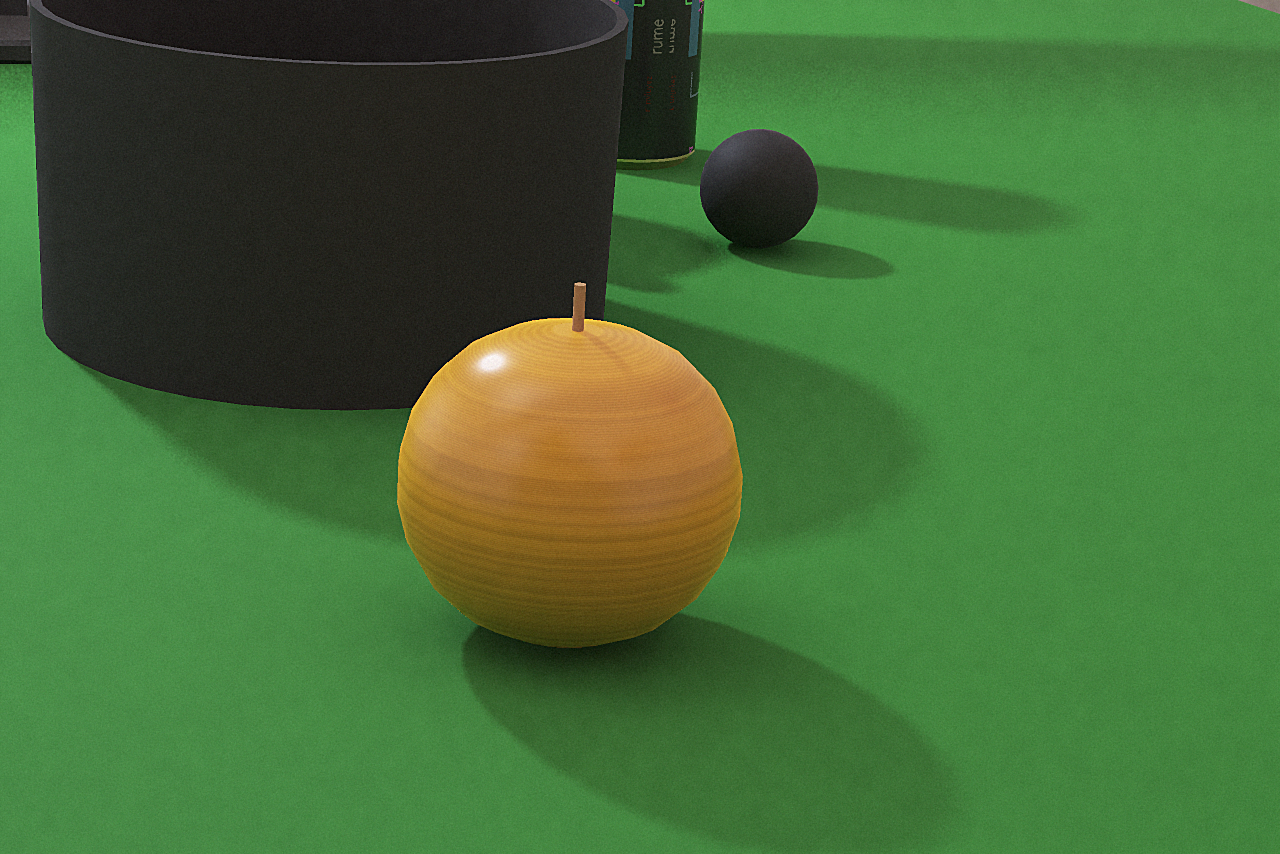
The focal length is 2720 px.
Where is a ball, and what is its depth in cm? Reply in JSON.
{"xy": [759, 188], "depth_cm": 89.3}
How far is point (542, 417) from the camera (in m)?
0.558
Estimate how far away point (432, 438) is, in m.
0.570
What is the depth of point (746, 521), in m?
0.672
